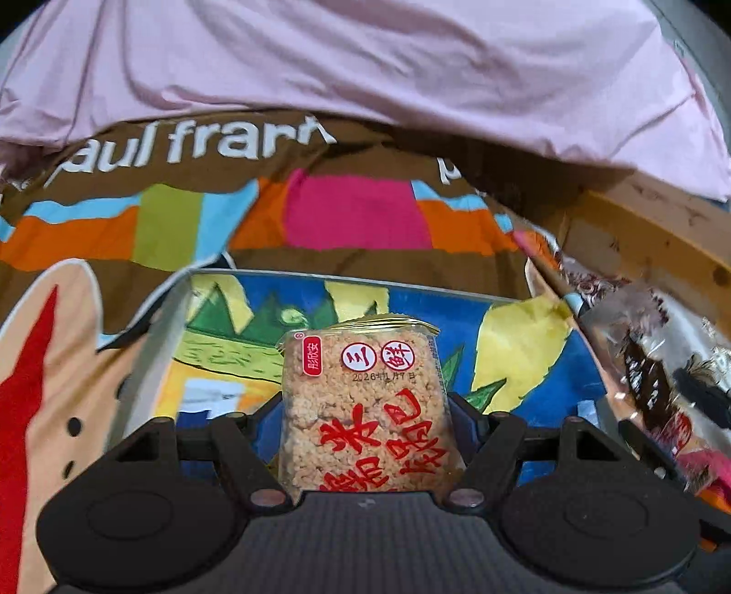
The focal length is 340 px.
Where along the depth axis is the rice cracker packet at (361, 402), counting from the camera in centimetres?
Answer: around 12.6 cm
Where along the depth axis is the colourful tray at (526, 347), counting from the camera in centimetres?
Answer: around 28.4 cm
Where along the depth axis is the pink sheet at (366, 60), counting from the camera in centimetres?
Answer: around 35.3 cm
